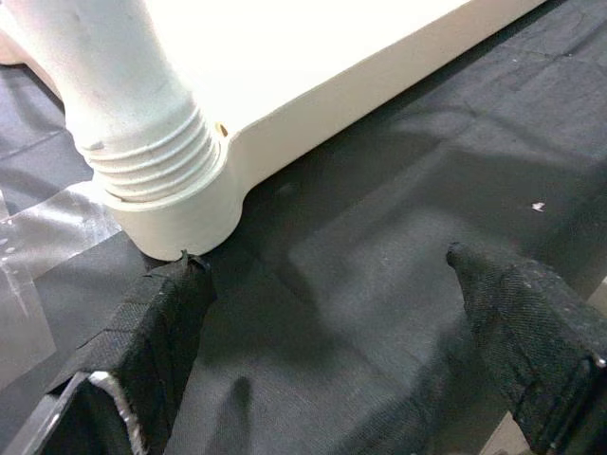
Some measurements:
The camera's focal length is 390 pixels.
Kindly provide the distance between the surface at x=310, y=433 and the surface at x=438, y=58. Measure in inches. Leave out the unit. 8.9
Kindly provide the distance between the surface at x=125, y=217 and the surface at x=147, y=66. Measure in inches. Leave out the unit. 2.4
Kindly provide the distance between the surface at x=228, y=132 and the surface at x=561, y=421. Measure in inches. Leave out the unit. 5.8
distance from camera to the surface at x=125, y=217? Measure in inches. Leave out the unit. 6.1
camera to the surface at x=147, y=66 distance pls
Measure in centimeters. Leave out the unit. 12.0
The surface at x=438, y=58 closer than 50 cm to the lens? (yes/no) yes
